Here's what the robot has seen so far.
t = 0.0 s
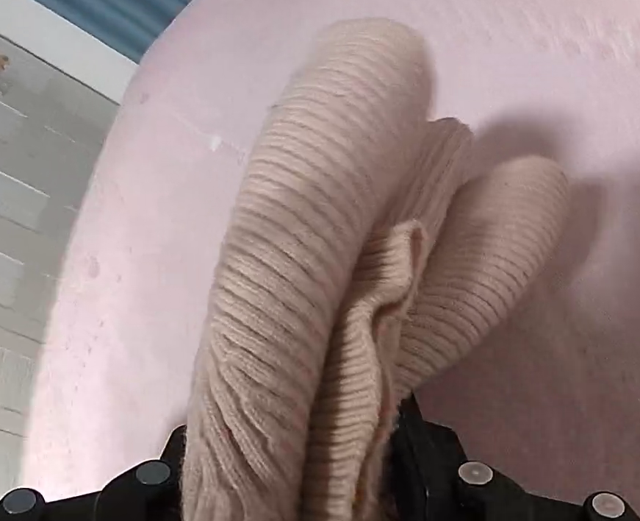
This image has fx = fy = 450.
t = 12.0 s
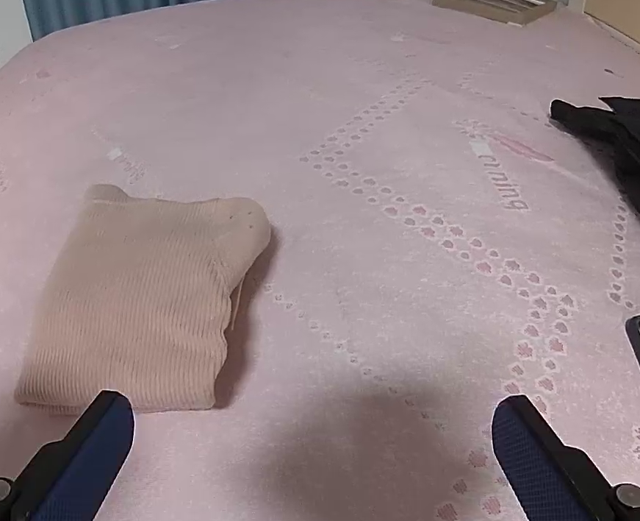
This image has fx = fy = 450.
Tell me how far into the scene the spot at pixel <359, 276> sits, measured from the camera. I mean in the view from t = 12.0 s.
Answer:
Somewhere near 0.471 meters.
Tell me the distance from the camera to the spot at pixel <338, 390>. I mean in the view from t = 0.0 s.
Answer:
That's 0.085 meters.
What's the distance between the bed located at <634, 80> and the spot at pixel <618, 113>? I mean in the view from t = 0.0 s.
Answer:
I'd say 0.026 meters.
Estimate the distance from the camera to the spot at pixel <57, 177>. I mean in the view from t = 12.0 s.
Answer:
I'd estimate 0.638 meters.
